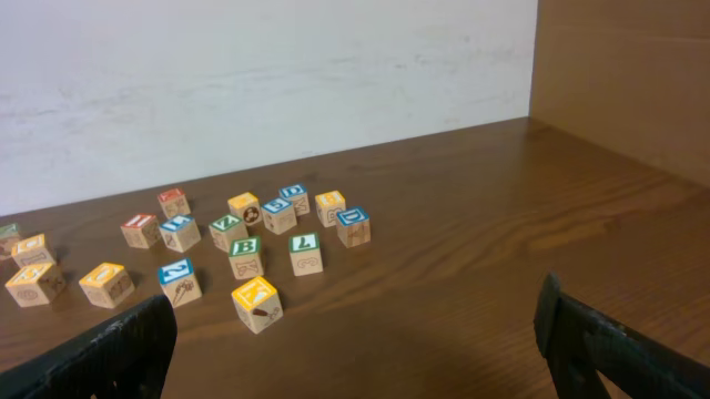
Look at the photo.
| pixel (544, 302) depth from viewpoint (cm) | 9.3 |
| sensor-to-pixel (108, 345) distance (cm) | 7.0 |
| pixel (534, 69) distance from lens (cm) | 69.2 |
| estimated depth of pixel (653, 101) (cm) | 50.1 |
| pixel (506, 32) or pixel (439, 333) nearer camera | pixel (439, 333) |
